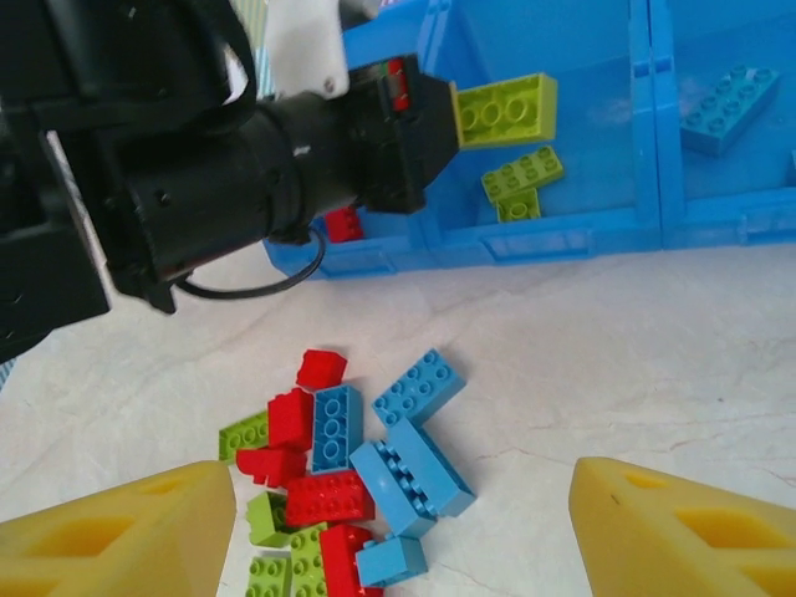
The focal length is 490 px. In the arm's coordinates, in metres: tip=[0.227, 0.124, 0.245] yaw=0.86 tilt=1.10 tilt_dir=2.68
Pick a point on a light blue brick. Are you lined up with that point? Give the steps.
Light blue brick: at (429, 384)
Where the gripper would land, going straight down: (583, 573)
Offset right in the image ≈ -0.077 m
Offset up in the image ≈ 0.118 m
Image right, in the arm's axes = (cos(yaw), sin(yaw)) = (cos(0.86), sin(0.86)) = (0.652, 0.758)
Image up, in the arm's axes = (-sin(yaw), cos(yaw)) = (-0.758, 0.652)
Move = offset right · image right + offset up · image up = -0.077 · (0.652, 0.758) + 0.118 · (-0.758, 0.652) = (-0.140, 0.019) m
Goal = tip + move = (0.227, 0.124) + (-0.140, 0.019) = (0.087, 0.143) m
Length of the move = √((-0.140)² + 0.019²) = 0.141 m
Lined up (within 0.02 m)? 0.141 ≥ 0.02, so no
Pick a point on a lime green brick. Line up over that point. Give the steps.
Lime green brick: at (510, 112)
Where the gripper would land, going straight down: (583, 573)
Offset right in the image ≈ 0.027 m (measured parallel to the ground, though from here the point appears left of the landing spot)
Offset up in the image ≈ 0.208 m
Image right, in the arm's axes = (cos(yaw), sin(yaw)) = (cos(0.86), sin(0.86)) = (0.652, 0.758)
Image up, in the arm's axes = (-sin(yaw), cos(yaw)) = (-0.758, 0.652)
Move = offset right · image right + offset up · image up = 0.027 · (0.652, 0.758) + 0.208 · (-0.758, 0.652) = (-0.140, 0.156) m
Goal = tip + move = (0.227, 0.124) + (-0.140, 0.156) = (0.087, 0.280) m
Length of the move = √((-0.140)² + 0.156²) = 0.210 m
Lined up before the move (within 0.02 m)? 0.210 ≥ 0.02, so no
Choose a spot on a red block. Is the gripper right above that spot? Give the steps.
Red block: at (336, 496)
Where the gripper would land, going straight down: (583, 573)
Offset right in the image ≈ -0.153 m
Offset up in the image ≈ 0.052 m
Image right, in the arm's axes = (cos(yaw), sin(yaw)) = (cos(0.86), sin(0.86)) = (0.652, 0.758)
Image up, in the arm's axes = (-sin(yaw), cos(yaw)) = (-0.758, 0.652)
Move = offset right · image right + offset up · image up = -0.153 · (0.652, 0.758) + 0.052 · (-0.758, 0.652) = (-0.139, -0.082) m
Goal = tip + move = (0.227, 0.124) + (-0.139, -0.082) = (0.088, 0.042) m
Length of the move = √((-0.139)² + (-0.082)²) = 0.161 m
Lined up (within 0.02 m)? 0.161 ≥ 0.02, so no
